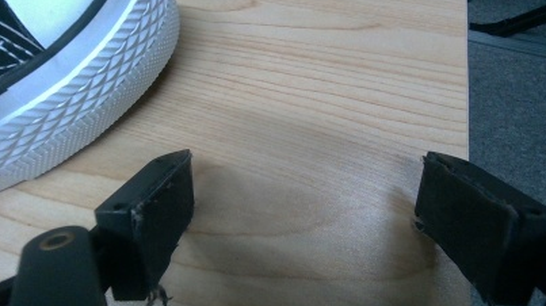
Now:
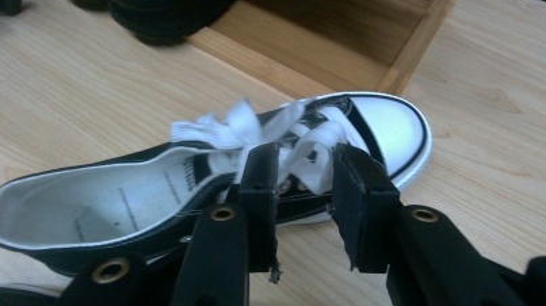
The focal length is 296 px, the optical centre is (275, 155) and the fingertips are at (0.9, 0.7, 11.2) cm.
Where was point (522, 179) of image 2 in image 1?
[369, 33]
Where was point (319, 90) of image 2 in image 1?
out of view
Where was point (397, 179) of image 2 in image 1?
[75, 52]
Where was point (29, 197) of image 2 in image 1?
out of view
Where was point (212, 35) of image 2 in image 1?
out of view
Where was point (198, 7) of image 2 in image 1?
out of view
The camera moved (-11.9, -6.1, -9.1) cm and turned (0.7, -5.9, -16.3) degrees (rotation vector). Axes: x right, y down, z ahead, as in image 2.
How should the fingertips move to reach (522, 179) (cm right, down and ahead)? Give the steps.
Match in image 1: (369, 33)
Lens distortion: small
Corrected for the turn = (369, 33) rotated by (-0.7, 5.9, 16.3) degrees = (435, 69)
Shift in y = 69 - 179 = -110 px
Pixels from centre = 69 - 155 = -86 px
Depth = (focal length · move down - pixels from centre · move ahead) / shift = (296 · (-6.1) - (-86) · (-9.1)) / (-110) = (-1805.6 - 782.6) / (-110) = -2588.2 / (-110) = 23.5 cm
Right of the camera ≈ 19.8 cm
Down from the camera ≈ 1.9 cm
From the fingertips = (right, down, depth) - fingertips = (19.8, 1.9, 23.5) - (0.9, 0.7, 11.2) = (18.9, 1.2, 12.3) cm
Is that point where the fingertips would close? no
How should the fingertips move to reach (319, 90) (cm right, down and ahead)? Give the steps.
Match in image 1: out of view, so can't triangulate
Estimated depth ≈ 25.8 cm
Right of the camera = (x - centre x) · depth / focal length = (319 - 275) · 25.8 / 296 = 3.8 cm
Down from the camera = (y - centre y) · depth / focal length = (90 - 155) · 25.8 / 296 = -5.7 cm
From the fingertips = (right, down, depth) - fingertips = (3.8, -5.7, 25.8) - (0.9, 0.7, 11.2) = (2.9, -6.4, 14.6) cm
Is that point where the fingertips would close? no
